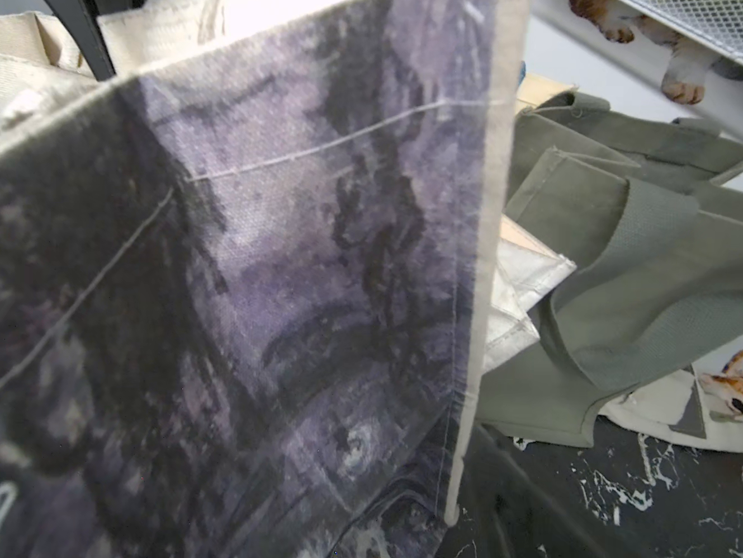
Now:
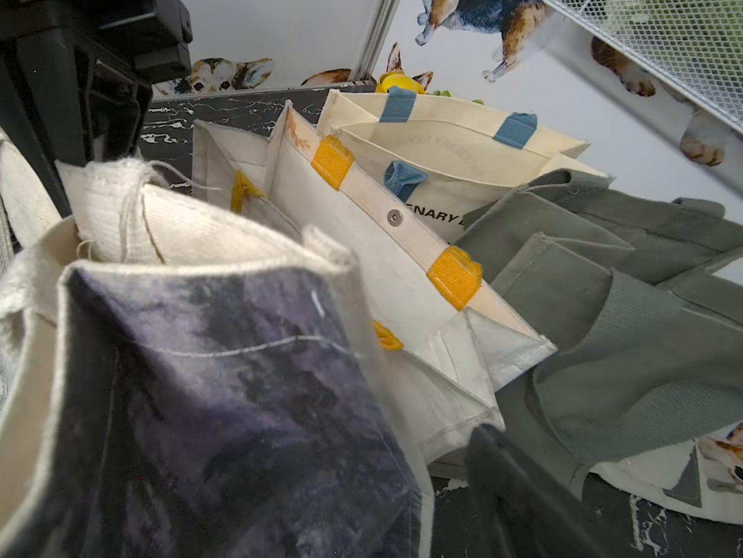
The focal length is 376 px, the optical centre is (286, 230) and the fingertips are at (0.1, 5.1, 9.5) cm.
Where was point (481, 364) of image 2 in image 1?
[505, 283]
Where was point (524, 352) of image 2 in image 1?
[543, 275]
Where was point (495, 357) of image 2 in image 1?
[513, 283]
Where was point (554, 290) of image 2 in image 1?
[568, 210]
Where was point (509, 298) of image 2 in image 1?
[522, 224]
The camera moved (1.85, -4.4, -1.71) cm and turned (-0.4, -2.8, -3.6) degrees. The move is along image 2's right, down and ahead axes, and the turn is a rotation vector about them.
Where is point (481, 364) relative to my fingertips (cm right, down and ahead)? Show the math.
Same point in image 1: (505, 283)
Lens distortion: small, but non-square pixels can throw off triangulation
Estimated depth ≈ 24.5 cm
Right of the camera ≈ 12.7 cm
Down from the camera ≈ 8.2 cm
Offset = (right, down, depth) − fingertips = (12.7, 8.2, 24.5) − (0.1, 5.1, 9.5) = (12.6, 3.1, 15.0) cm
Would closing now pinch that exact spot? no
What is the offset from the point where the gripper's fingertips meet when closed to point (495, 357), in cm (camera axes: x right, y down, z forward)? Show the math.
Same point in image 1: (513, 283)
Lens distortion: small, but non-square pixels can throw off triangulation
Estimated depth ≈ 28.3 cm
Right of the camera ≈ 15.8 cm
Down from the camera ≈ 8.9 cm
Offset = (right, down, depth) − fingertips = (15.8, 8.9, 28.3) − (0.1, 5.1, 9.5) = (15.7, 3.8, 18.8) cm
Would closing now pinch that exact spot? no
